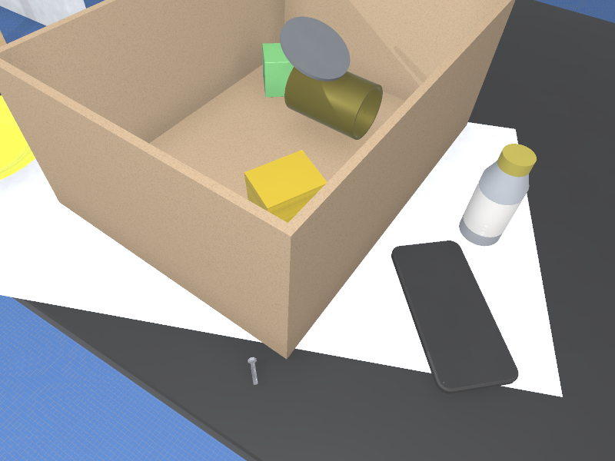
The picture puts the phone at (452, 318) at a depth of 17 in.
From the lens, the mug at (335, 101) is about 21 in away.
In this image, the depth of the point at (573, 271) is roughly 19 in.
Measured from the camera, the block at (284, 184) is 17 in away.
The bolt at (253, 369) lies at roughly 15 in from the camera.
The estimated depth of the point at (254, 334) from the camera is 16 in.
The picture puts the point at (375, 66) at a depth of 25 in.
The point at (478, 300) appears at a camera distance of 17 in.
